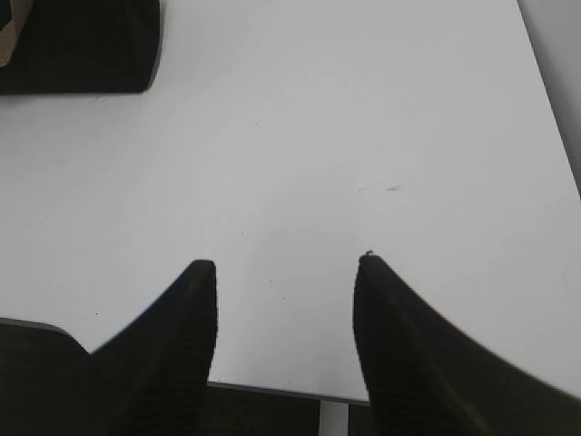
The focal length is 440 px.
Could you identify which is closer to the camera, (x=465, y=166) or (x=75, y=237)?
(x=75, y=237)

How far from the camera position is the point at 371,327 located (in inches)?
4.04

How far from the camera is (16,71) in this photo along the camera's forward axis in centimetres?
38.4

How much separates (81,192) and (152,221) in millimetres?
63

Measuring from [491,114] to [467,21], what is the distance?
144 millimetres

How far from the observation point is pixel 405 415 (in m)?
0.08

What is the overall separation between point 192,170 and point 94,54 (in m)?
0.13

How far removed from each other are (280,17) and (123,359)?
473 mm

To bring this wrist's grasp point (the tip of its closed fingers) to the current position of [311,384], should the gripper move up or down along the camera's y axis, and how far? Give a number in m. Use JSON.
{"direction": "down", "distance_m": 0.091}

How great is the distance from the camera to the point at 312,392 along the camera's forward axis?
0.28 meters

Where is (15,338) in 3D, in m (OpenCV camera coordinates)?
(-0.181, 0.089, 0.294)

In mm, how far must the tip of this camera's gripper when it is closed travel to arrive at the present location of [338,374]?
193

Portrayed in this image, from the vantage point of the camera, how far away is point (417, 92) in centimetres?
44.2

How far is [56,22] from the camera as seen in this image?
363 mm

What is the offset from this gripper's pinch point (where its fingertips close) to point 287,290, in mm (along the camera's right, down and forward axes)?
(-3, 38, 198)

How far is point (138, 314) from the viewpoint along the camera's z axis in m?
0.30

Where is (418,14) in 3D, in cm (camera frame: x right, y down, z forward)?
(14.3, -21.2, 51.1)

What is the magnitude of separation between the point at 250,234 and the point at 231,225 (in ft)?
0.05

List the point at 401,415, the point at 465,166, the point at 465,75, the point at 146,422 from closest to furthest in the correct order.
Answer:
the point at 146,422
the point at 401,415
the point at 465,166
the point at 465,75

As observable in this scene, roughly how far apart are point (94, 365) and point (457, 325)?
11.43 inches

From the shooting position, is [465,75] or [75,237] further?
[465,75]

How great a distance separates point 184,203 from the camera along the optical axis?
352mm

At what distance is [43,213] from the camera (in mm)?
338

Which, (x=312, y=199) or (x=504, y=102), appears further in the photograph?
(x=504, y=102)

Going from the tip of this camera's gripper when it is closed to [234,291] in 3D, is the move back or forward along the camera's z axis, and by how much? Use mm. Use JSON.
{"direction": "forward", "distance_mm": 195}

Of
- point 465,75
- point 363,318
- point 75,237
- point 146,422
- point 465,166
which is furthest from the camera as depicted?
point 465,75

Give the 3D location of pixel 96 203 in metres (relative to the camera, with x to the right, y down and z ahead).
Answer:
(-0.151, 0.002, 0.346)
